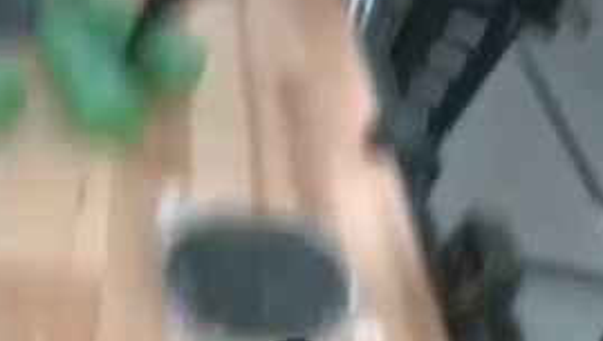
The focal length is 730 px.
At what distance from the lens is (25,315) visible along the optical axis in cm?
31.9

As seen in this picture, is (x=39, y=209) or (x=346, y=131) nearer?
(x=39, y=209)

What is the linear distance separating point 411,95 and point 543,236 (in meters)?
1.527

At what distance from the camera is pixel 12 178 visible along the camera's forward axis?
1.218 feet

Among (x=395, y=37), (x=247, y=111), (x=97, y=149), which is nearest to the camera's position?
(x=97, y=149)

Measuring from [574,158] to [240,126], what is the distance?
2456 mm

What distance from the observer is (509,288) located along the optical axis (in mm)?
382

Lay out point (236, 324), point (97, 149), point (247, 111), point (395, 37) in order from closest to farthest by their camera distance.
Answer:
point (236, 324), point (97, 149), point (247, 111), point (395, 37)

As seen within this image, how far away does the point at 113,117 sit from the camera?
1.323 ft

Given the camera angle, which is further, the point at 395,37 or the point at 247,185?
the point at 395,37

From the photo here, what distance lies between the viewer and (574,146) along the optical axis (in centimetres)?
273.3

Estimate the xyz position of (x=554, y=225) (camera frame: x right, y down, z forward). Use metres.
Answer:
(0.825, 0.176, 2.274)

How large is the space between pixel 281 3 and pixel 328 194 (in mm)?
220

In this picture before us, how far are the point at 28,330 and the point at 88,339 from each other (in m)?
0.024

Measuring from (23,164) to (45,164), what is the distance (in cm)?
1.0

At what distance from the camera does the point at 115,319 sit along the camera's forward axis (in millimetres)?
334

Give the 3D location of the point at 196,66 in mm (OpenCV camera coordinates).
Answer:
(-62, -63, 468)

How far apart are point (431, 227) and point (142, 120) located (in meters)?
0.191

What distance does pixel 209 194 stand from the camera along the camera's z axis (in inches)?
16.37

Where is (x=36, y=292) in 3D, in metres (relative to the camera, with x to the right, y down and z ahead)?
(-0.112, 0.053, 0.329)

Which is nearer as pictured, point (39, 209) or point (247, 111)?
point (39, 209)

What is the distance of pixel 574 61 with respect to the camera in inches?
132.81

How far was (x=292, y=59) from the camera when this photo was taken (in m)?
0.561
